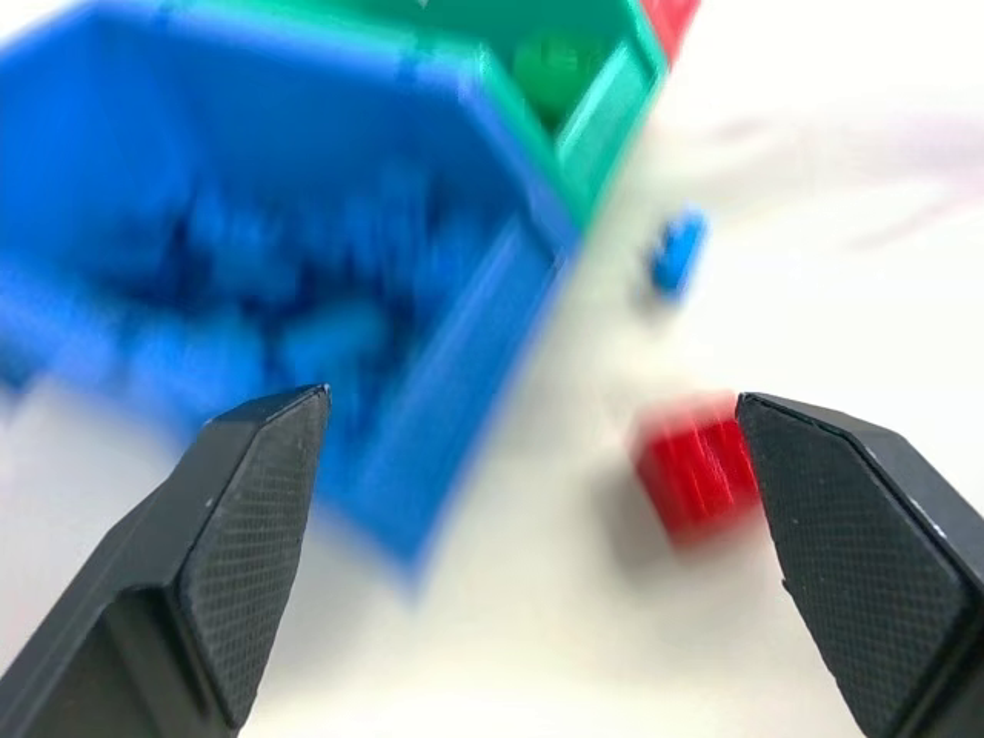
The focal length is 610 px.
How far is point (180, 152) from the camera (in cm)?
21.3
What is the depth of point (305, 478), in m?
0.091
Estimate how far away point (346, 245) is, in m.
0.204
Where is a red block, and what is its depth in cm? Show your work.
Position in the image: (695, 469)
Edge pixels: (677, 415), (716, 531)
Size in pixels = sqrt((716 - 677)**2 + (531 - 415)**2) = 122 px
Real size ~ 3.5 cm
Distance from the camera = focal length * real size / size in pixels = 610 * 3.5 / 122 = 17.5 cm
